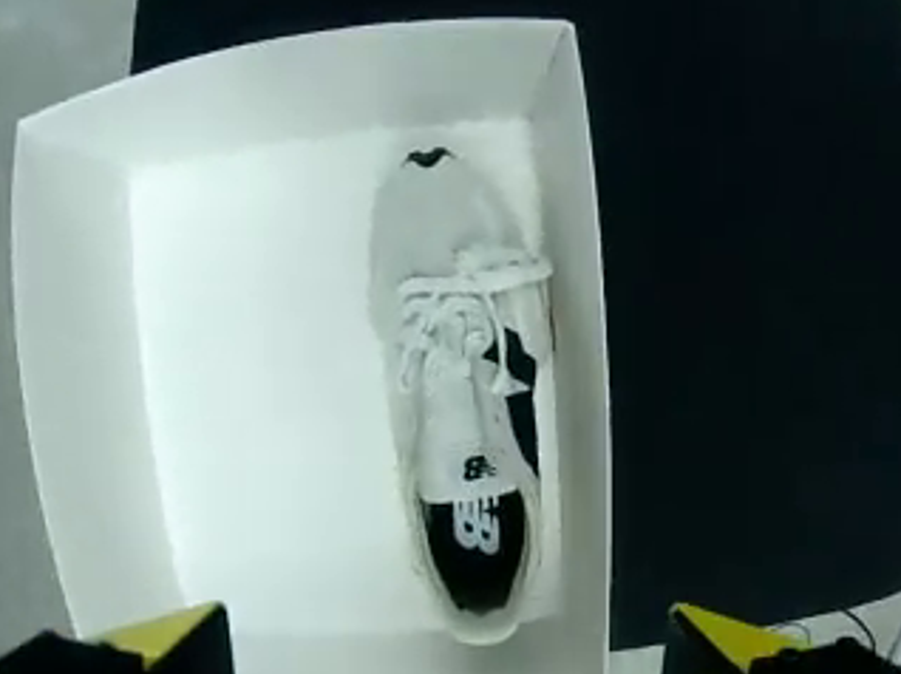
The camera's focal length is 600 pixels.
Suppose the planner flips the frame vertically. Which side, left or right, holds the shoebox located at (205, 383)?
Left.

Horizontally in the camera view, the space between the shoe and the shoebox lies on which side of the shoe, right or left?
Left.

